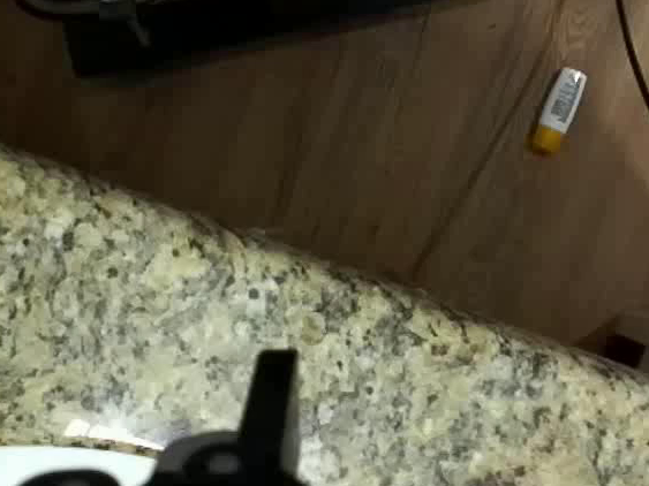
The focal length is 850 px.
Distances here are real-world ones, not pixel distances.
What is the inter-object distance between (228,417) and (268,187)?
899 mm

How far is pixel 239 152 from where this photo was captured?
1.24m

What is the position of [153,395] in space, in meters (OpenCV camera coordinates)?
(-0.070, 0.064, 0.353)

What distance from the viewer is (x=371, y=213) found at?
124.2 cm

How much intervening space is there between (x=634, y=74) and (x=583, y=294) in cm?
33.4

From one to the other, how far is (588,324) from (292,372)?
1185 millimetres

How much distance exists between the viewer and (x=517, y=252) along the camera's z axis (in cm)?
124.7

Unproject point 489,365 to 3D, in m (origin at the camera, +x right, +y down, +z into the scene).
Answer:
(0.070, 0.052, 0.352)

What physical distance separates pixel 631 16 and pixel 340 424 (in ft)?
3.54

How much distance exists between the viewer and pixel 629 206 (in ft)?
4.09

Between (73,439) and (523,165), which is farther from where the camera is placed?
(523,165)

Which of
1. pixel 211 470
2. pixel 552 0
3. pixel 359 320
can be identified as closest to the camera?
pixel 211 470

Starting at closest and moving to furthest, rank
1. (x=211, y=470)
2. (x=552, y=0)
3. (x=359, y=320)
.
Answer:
(x=211, y=470)
(x=359, y=320)
(x=552, y=0)

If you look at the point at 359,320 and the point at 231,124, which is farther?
the point at 231,124

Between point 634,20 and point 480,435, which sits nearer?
point 480,435

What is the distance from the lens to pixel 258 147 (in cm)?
123.6

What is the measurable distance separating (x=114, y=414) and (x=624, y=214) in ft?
3.44

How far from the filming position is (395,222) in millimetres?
1243

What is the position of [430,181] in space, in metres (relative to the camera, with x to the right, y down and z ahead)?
(0.156, -0.090, 1.240)

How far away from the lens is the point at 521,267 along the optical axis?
124.8cm

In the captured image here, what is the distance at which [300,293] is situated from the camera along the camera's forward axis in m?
0.35

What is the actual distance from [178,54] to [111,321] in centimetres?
88.6

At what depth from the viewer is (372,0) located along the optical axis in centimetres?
119.2
